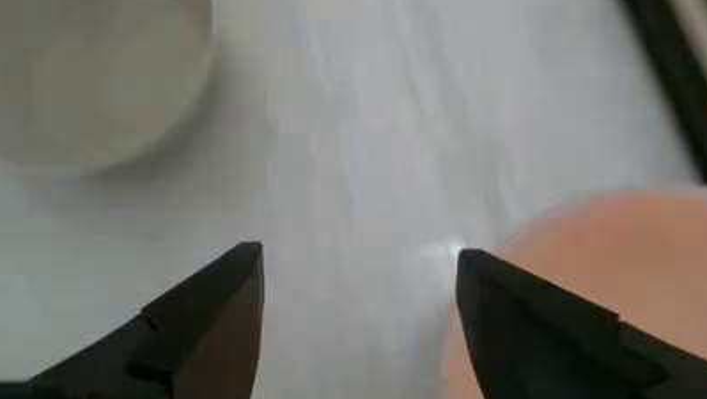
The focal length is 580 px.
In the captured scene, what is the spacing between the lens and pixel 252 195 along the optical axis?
37.6cm

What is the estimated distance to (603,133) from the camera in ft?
1.203

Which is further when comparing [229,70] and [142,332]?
[229,70]

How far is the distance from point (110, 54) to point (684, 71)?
39.0 cm

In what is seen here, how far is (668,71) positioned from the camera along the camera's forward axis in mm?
359

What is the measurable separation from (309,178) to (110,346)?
31.3 centimetres

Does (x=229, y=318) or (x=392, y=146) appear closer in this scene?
(x=229, y=318)

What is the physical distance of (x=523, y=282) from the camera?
90 millimetres

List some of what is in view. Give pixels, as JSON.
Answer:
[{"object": "bowl", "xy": [661, 312]}]

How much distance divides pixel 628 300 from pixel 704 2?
0.213 meters

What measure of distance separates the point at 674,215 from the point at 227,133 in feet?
0.877

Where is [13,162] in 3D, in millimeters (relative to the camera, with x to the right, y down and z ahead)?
(-222, -24, 355)

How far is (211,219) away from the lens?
0.375 m

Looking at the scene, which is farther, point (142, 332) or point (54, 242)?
point (54, 242)

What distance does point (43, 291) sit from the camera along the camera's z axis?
1.218 feet

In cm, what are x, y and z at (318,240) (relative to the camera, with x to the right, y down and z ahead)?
(-2.3, 2.5, 36.4)

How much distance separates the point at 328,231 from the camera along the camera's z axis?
0.366m

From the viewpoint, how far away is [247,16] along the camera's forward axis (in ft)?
1.362
